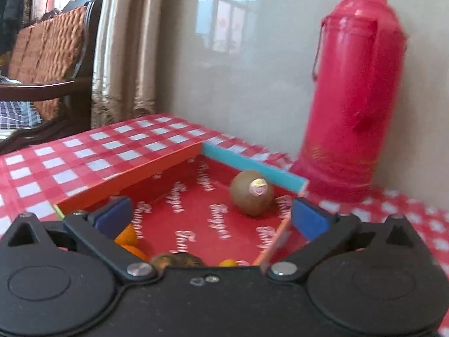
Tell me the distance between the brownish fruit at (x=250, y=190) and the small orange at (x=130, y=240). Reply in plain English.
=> Straight line: 15.9 cm.
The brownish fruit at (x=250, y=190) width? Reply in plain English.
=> 6.0 cm wide.
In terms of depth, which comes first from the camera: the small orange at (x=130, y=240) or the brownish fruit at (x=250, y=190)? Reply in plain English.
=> The small orange is nearer the lens.
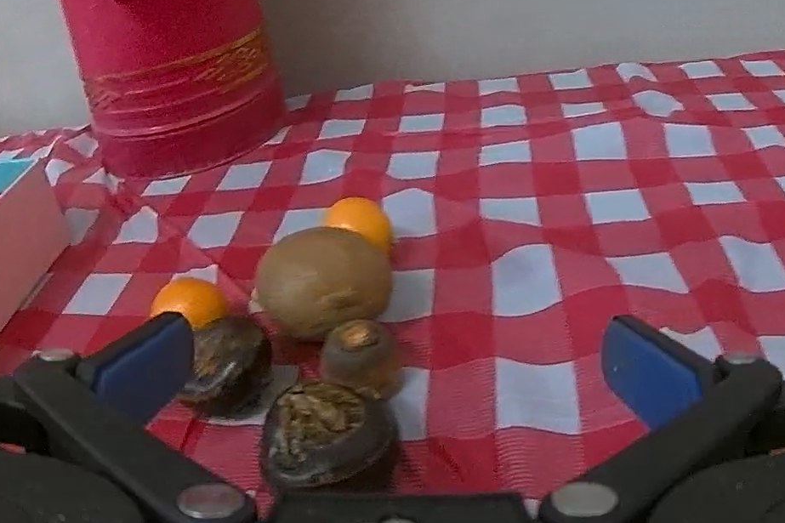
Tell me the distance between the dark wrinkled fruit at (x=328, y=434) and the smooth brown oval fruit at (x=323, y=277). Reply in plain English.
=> Straight line: 6.9 cm.
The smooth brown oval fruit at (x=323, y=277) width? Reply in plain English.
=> 5.4 cm wide.
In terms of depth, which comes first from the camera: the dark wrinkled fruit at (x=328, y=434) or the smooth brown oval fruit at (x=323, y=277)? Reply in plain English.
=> The dark wrinkled fruit is nearer the lens.
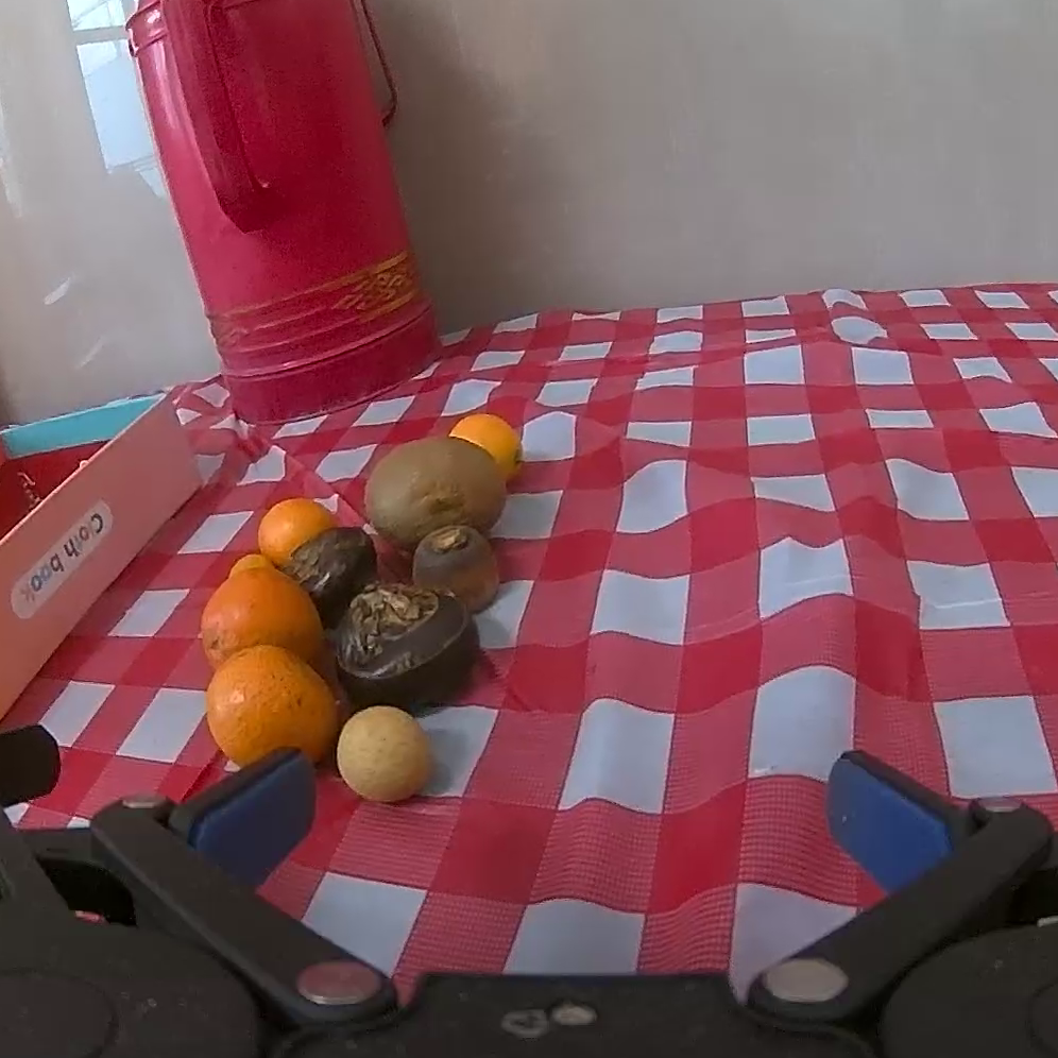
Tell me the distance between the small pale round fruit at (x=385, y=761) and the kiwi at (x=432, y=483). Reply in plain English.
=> Straight line: 11.7 cm.
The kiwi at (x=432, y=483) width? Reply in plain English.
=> 5.4 cm wide.
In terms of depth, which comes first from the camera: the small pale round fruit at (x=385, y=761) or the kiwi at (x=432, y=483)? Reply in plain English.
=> The small pale round fruit is nearer the lens.
